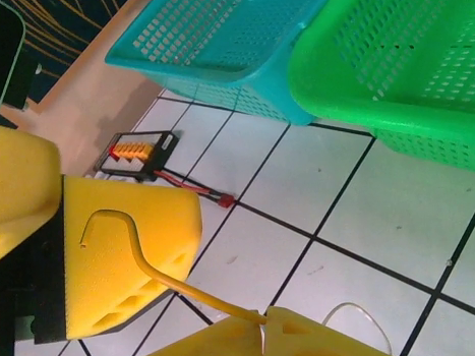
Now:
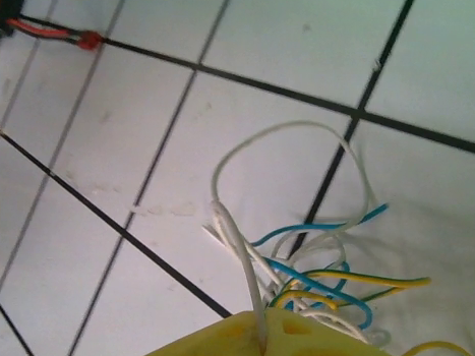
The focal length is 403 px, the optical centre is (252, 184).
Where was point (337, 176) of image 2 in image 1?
[420, 335]
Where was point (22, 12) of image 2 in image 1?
[166, 166]
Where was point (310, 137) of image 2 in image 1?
[400, 304]
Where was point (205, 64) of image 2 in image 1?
[320, 237]
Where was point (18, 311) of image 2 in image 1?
out of view
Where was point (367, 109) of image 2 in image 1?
[443, 291]
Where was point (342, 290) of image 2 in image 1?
out of view
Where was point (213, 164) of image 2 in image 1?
[323, 311]
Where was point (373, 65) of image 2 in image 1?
[447, 262]
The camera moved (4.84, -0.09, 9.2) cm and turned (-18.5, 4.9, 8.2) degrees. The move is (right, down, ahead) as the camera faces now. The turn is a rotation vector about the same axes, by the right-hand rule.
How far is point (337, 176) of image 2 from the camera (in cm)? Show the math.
In image 1: (420, 335)
Lens distortion: small
Corrected for the turn = (420, 335) rotated by (18.5, -4.9, -8.2) degrees = (382, 176)
Parallax in x = 382 - 337 = 45 px
Pixels from centre = 382 - 252 = 130 px
Depth = (focal length · move right - pixels from centre · move ahead) / parallax = (403 · 4.84 - 130 · 9.2) / 45 = (1950.52 - 1196) / 45 = 754.52 / 45 = 16.8 cm
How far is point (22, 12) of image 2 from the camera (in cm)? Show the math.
In image 1: (166, 166)
Lens distortion: small
Corrected for the turn = (166, 166) rotated by (18.5, -4.9, -8.2) degrees = (110, 44)
Parallax in x = 110 - 22 = 88 px
Pixels from centre = 110 - 252 = -142 px
Depth = (focal length · move right - pixels from centre · move ahead) / parallax = (403 · 4.84 - (-142) · 9.2) / 88 = (1950.52 - (-1306.4)) / 88 = 3256.92 / 88 = 37.0 cm
